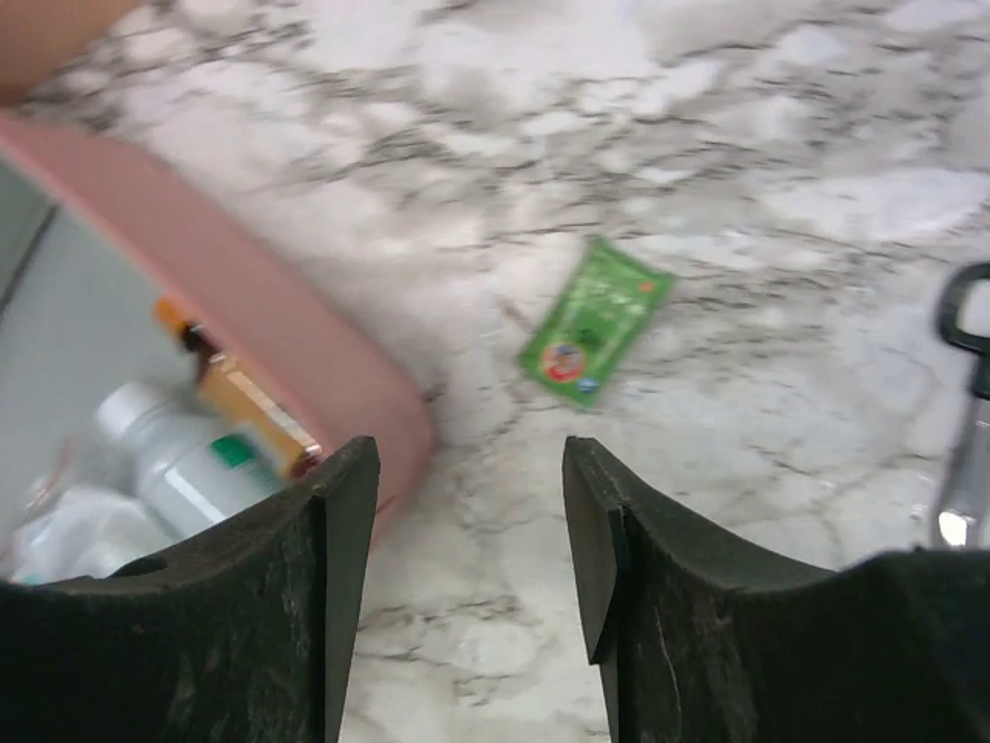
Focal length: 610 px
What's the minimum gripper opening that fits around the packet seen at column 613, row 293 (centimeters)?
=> 3.1 cm.
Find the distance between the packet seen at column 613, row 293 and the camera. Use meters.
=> 0.220 m.
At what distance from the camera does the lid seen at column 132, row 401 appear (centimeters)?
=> 24.5 cm.
